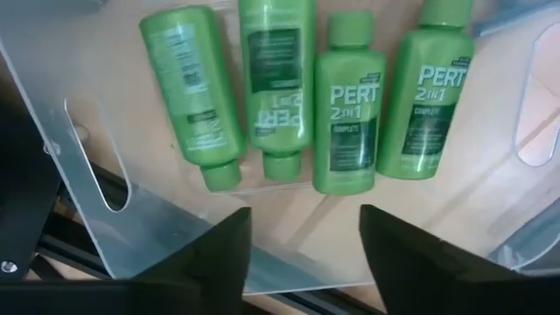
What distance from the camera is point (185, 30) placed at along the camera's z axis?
134mm

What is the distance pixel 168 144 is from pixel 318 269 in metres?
0.154

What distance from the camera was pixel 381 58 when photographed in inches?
5.55

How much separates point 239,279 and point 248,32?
109 millimetres

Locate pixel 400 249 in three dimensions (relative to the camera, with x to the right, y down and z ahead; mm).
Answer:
(32, 24, 75)

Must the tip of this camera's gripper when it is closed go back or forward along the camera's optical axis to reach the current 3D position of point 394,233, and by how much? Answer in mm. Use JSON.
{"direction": "back", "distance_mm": 31}

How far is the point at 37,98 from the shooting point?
0.172m

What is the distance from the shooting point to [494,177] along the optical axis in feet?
0.659

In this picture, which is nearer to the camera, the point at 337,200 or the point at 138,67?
the point at 138,67

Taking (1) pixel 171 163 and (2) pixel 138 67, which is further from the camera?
(1) pixel 171 163

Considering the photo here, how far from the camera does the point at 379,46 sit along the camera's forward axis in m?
0.163

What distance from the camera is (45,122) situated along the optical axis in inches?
6.89

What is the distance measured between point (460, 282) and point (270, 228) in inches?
6.88

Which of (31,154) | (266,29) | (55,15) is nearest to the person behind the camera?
(266,29)

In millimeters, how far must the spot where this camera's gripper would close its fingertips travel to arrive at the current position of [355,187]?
62

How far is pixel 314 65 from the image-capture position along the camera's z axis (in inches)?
5.69

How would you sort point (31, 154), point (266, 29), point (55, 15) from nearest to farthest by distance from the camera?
point (266, 29)
point (55, 15)
point (31, 154)

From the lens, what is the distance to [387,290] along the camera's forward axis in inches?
3.37

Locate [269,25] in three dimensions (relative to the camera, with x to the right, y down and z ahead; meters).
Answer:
(-0.006, -0.062, 0.130)

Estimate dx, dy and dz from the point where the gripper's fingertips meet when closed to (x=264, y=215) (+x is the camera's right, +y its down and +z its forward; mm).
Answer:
(-23, 23, 105)

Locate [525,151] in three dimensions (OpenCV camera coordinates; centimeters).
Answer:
(16.8, -0.6, 19.3)

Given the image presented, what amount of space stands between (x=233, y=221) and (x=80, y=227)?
19.7cm

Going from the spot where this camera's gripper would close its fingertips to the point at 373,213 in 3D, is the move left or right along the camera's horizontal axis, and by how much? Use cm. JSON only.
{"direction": "right", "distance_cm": 2.0}

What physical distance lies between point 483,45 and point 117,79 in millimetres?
221

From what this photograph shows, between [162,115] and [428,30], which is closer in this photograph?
[428,30]

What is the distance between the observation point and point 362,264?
0.235m
